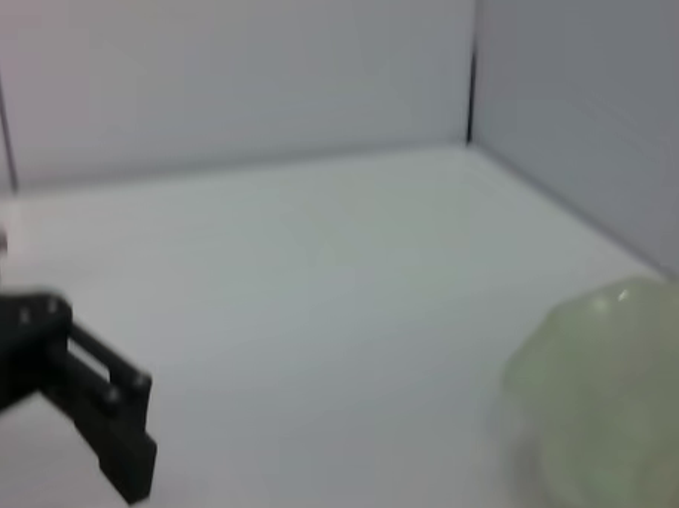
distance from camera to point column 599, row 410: 0.439 m.
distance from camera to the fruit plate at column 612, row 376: 0.451 m.
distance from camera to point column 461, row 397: 0.489 m.
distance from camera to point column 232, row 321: 0.575 m.
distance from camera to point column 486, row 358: 0.525 m.
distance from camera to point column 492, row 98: 0.810 m.
